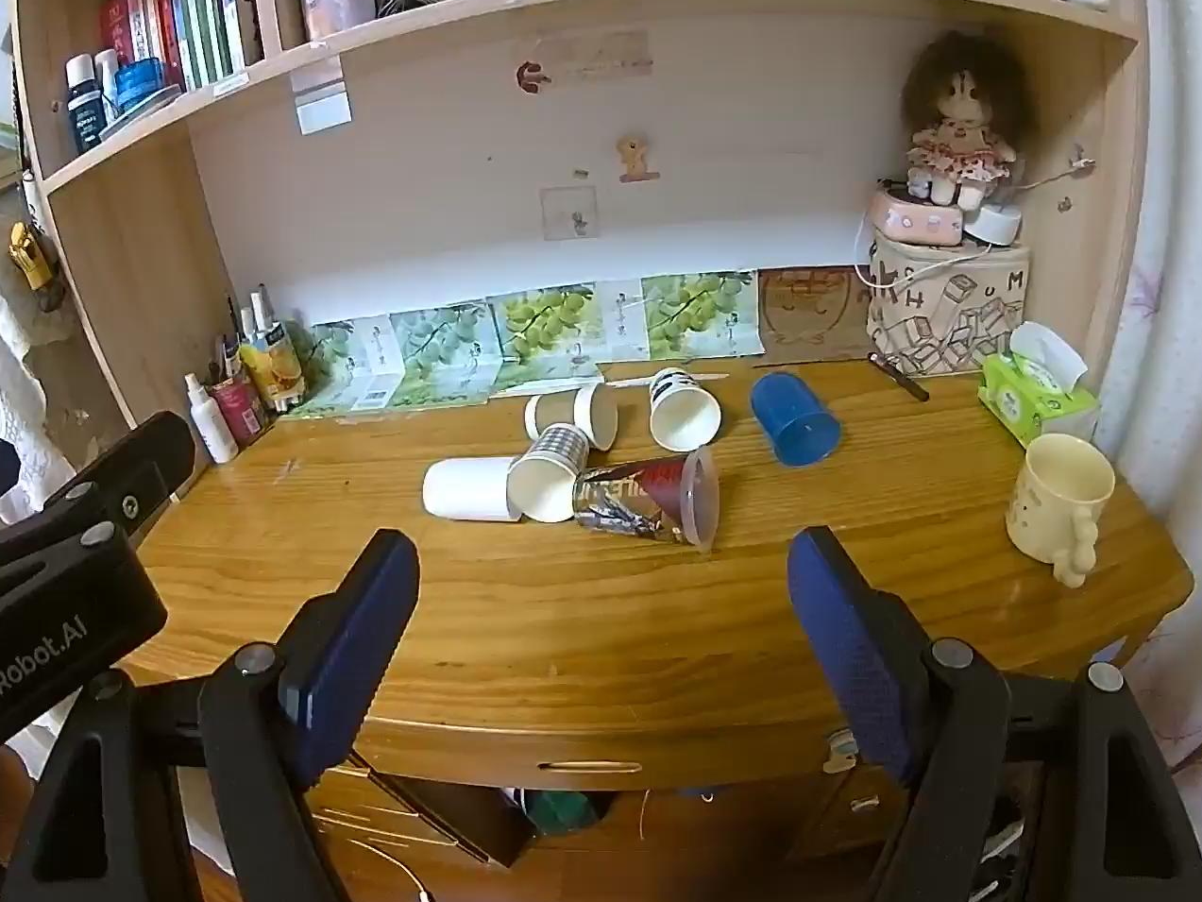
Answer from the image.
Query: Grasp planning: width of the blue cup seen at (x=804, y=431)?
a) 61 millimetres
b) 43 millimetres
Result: a
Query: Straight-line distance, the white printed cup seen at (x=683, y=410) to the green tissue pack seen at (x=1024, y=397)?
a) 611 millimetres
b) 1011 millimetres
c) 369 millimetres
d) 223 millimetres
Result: c
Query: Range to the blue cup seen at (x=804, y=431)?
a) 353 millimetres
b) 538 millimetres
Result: b
